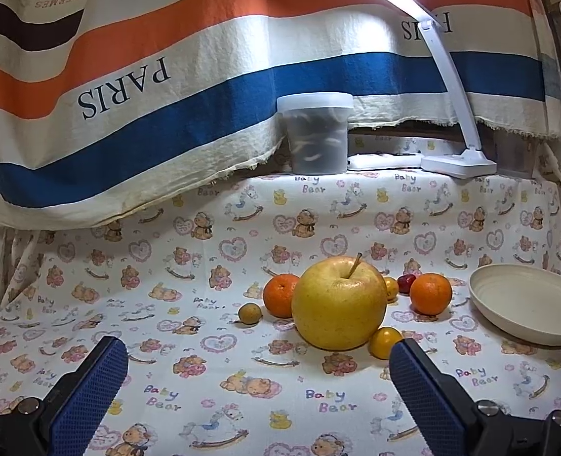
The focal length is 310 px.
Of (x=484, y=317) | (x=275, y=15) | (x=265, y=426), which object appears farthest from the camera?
(x=275, y=15)

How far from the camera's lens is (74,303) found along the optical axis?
37.7 cm

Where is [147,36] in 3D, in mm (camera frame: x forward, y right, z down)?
(313, -161, -246)

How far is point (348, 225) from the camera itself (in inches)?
15.71

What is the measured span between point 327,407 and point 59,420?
193 millimetres

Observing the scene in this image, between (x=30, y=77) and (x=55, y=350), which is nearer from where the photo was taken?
(x=55, y=350)

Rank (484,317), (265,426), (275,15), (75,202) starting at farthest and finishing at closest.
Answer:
(275,15) → (75,202) → (484,317) → (265,426)

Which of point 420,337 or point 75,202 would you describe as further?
point 75,202

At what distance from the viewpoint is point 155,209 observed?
390mm

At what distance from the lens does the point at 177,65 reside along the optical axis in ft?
1.068

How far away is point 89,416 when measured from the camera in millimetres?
68

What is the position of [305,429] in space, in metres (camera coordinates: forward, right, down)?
(0.180, 0.019, 0.136)

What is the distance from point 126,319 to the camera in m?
0.329

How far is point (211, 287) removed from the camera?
400 millimetres

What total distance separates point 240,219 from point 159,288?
0.485 feet

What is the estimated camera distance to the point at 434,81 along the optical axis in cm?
43.6

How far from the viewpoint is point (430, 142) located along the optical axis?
486 mm

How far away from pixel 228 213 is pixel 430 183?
27.3cm

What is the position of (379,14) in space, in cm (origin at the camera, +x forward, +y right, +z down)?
(35.8, 15.0, -31.1)

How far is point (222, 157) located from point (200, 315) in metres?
0.187

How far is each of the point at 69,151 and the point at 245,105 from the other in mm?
226

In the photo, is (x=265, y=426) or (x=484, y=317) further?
(x=484, y=317)

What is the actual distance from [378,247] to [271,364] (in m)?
0.226
